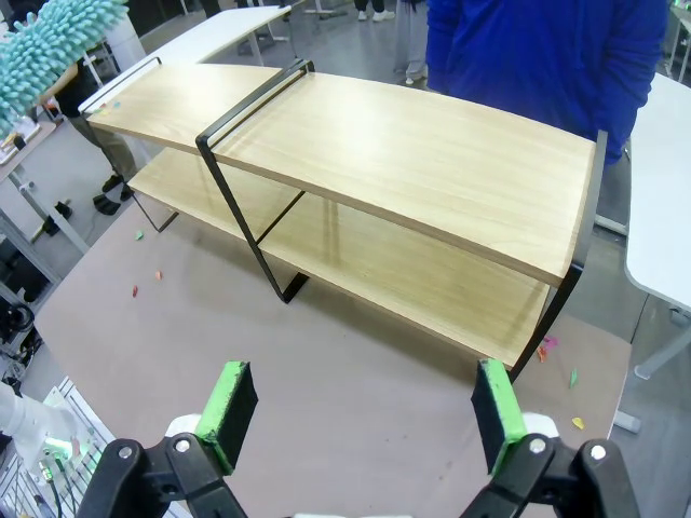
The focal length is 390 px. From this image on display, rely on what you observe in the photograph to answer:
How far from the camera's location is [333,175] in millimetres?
369

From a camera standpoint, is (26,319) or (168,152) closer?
(168,152)

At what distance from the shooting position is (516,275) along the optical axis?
475 millimetres

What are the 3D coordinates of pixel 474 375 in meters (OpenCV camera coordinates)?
(0.199, 0.169, 0.566)

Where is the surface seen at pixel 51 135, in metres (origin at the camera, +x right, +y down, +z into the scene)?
(-3.627, -1.607, 3.619)

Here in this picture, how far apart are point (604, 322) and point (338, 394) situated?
3.801 feet

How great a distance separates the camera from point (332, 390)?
0.591 m

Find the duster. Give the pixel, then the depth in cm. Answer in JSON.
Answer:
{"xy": [54, 50], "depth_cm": 31.7}

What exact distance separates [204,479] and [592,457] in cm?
9.5

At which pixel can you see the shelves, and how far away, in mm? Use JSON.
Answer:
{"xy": [409, 145], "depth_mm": 383}

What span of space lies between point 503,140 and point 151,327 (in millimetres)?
701

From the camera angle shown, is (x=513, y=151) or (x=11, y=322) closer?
(x=513, y=151)

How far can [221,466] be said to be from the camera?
102 millimetres

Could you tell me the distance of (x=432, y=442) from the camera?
0.518m

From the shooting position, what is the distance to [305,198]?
0.620 meters

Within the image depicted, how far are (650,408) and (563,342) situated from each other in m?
0.917

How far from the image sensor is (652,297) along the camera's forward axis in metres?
1.225

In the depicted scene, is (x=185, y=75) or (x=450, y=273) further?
(x=185, y=75)

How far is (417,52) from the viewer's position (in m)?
2.594
